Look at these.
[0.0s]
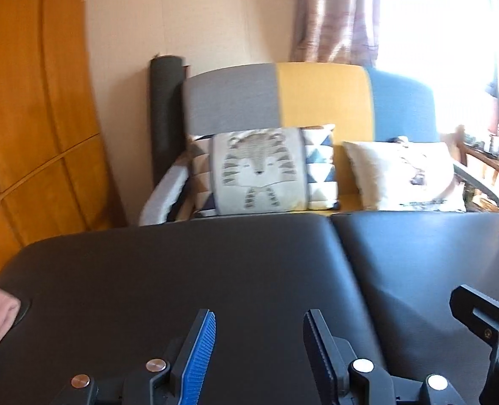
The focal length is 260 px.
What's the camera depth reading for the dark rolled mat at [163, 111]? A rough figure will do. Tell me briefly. Depth: 103 cm.
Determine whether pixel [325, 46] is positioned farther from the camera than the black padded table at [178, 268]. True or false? true
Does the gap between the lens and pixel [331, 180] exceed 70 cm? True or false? true
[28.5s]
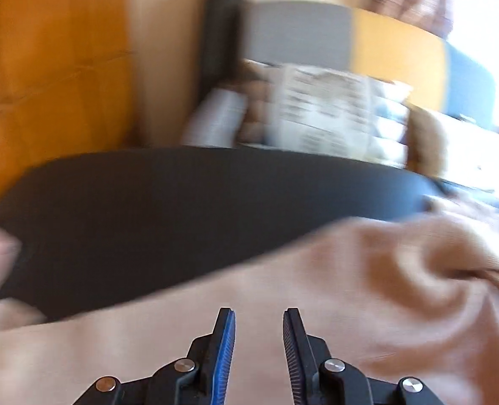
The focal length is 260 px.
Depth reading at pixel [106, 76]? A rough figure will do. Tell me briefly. Roughly 87 cm from the viewpoint.
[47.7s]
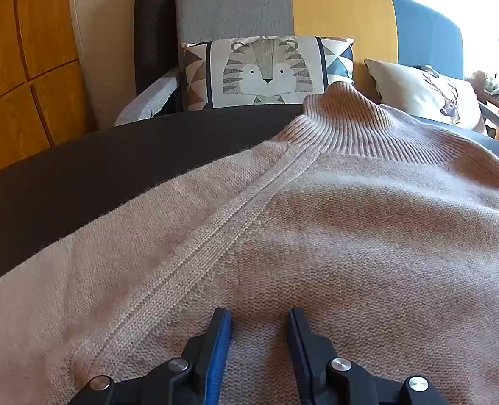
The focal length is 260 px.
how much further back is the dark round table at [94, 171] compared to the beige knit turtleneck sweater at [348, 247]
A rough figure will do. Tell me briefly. It's 13 cm farther away.
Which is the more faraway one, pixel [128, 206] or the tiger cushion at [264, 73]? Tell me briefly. The tiger cushion at [264, 73] is farther.
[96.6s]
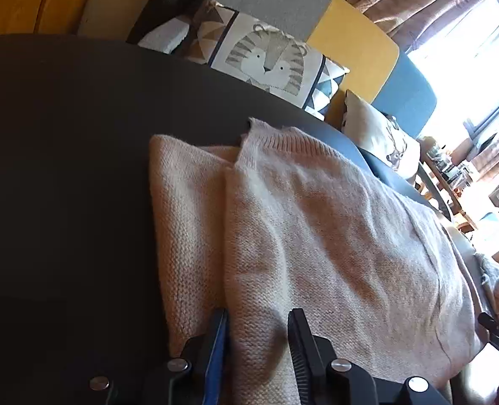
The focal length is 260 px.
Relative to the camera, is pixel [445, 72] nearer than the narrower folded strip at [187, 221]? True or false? false
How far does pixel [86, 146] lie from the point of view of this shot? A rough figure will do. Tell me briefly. Close to 16 cm.
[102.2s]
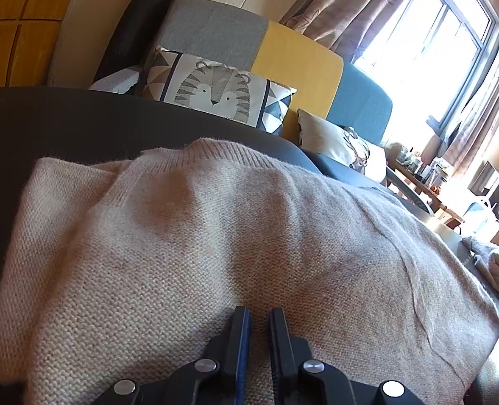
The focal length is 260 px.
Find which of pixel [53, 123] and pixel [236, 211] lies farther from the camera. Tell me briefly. The more distant is pixel [53, 123].
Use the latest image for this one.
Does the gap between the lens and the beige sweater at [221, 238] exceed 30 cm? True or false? false
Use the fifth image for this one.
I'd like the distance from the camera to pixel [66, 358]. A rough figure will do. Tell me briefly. Pixel [66, 358] sits about 7 cm away.
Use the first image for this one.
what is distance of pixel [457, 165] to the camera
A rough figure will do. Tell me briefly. Looks like 88 cm.
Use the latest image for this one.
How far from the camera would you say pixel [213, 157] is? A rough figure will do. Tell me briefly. 20 cm, roughly.
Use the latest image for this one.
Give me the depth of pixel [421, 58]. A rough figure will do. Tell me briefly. Close to 130 cm.
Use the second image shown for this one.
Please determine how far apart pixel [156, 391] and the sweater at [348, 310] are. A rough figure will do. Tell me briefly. 20 cm
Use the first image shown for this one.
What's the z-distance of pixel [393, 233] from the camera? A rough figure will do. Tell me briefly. 47 cm or so.
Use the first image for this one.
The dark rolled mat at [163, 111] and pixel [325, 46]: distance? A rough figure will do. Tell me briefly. Close to 77 cm.
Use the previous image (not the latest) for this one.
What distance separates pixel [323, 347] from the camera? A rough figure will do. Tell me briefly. It's roughly 8 cm from the lens.
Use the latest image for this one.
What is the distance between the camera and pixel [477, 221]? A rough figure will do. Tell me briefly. 158 cm from the camera.
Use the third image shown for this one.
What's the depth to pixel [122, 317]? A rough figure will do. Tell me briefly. 11 cm.
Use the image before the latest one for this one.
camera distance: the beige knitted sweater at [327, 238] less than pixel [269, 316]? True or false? false
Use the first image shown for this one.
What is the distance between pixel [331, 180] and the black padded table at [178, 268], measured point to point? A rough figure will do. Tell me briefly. Roughly 67 cm.
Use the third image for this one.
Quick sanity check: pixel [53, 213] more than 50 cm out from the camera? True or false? false
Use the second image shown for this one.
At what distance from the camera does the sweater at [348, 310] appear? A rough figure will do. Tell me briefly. Maybe 22 cm.
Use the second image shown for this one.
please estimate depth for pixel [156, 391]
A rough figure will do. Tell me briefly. Roughly 6 cm from the viewpoint.
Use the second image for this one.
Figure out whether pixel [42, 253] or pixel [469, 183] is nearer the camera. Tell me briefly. I'd say pixel [42, 253].
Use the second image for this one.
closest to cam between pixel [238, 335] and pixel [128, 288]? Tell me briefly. Pixel [238, 335], by the look of it.
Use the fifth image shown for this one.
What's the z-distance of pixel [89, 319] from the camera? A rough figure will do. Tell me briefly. 8 cm.
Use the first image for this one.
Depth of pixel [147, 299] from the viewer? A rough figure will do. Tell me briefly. Maybe 38 cm.
